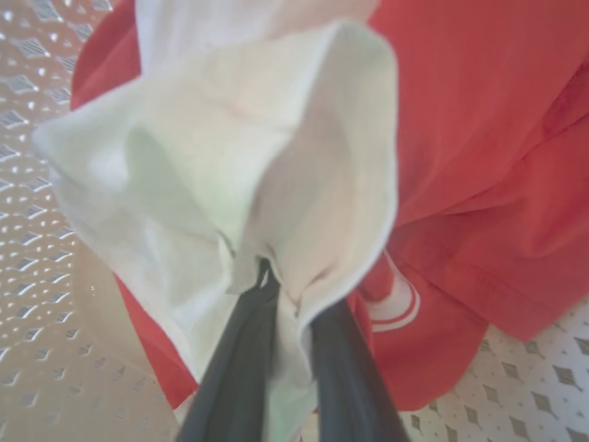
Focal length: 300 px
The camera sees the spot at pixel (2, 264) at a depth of 12.0 cm.
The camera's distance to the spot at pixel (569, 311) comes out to 10.9 cm.
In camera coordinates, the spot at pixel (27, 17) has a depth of 8.5 cm.
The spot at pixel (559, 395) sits 10.2 cm from the camera.
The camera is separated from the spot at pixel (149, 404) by 17.4 cm.
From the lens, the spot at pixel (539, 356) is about 11.2 cm away.
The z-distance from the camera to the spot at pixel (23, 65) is 9.2 cm.
